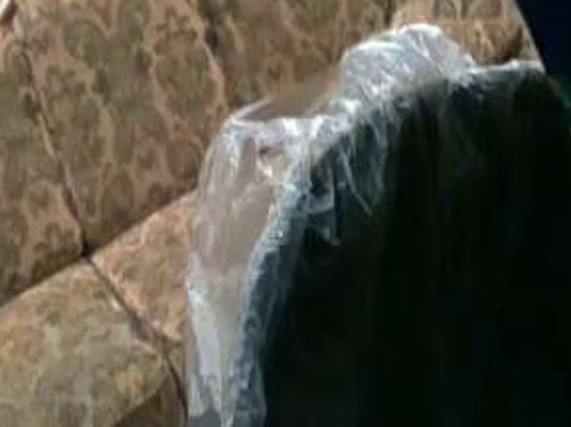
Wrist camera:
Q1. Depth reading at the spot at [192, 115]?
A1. About 1.84m.

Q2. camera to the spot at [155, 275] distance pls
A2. 1.48m or so.

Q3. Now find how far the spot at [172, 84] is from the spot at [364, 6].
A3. My estimate is 0.67m.

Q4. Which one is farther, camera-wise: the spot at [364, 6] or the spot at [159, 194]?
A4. Farther: the spot at [364, 6]

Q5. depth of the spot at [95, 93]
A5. About 1.71m.

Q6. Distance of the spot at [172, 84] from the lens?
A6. I'd say 1.82m.

